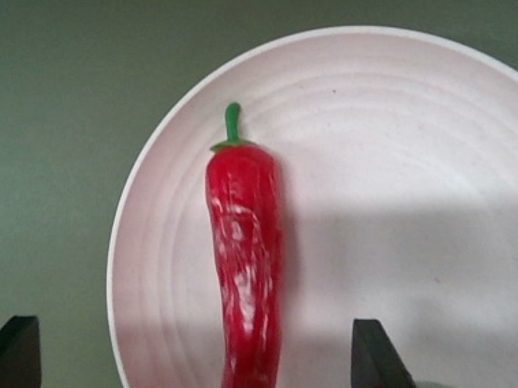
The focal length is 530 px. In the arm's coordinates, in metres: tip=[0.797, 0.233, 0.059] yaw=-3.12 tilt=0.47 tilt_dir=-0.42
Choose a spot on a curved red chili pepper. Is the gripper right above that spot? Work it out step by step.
Curved red chili pepper: at (248, 273)
Going straight down, the gripper lands at: (247, 302)
Gap right in the picture ≈ 0.000 m
Gap up in the picture ≈ 0.011 m
Picture right, in the arm's axes = (cos(yaw), sin(yaw)) = (cos(-3.12), sin(-3.12)) = (-1.000, -0.022)
Picture up, in the arm's axes = (-sin(yaw), cos(yaw)) = (0.022, -1.000)
Move = gap right × picture right + gap up × picture up = 0.000 × (-1.000, -0.022) + 0.011 × (0.022, -1.000) = (0.000, -0.011) m
Goal = tip + move = (0.797, 0.233) + (0.000, -0.011) = (0.797, 0.222) m
Distance to move = √(0.000² + (-0.011)²) = 0.011 m
Lined up (within 0.02 m)? 0.011 < 0.02, so yes
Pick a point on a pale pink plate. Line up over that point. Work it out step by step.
Pale pink plate: at (446, 206)
Going straight down, the gripper lands at: (247, 302)
Gap right in the picture ≈ 0.071 m
Gap up in the picture ≈ 0.034 m
Picture right, in the arm's axes = (cos(yaw), sin(yaw)) = (cos(-3.12), sin(-3.12)) = (-1.000, -0.022)
Picture up, in the arm's axes = (-sin(yaw), cos(yaw)) = (0.022, -1.000)
Move = gap right × picture right + gap up × picture up = 0.071 × (-1.000, -0.022) + 0.034 × (0.022, -1.000) = (-0.070, -0.036) m
Goal = tip + move = (0.797, 0.233) + (-0.070, -0.036) = (0.727, 0.197) m
Distance to move = √((-0.070)² + (-0.036)²) = 0.079 m
Lined up before moving (within 0.02 m)? 0.079 ≥ 0.02, so no
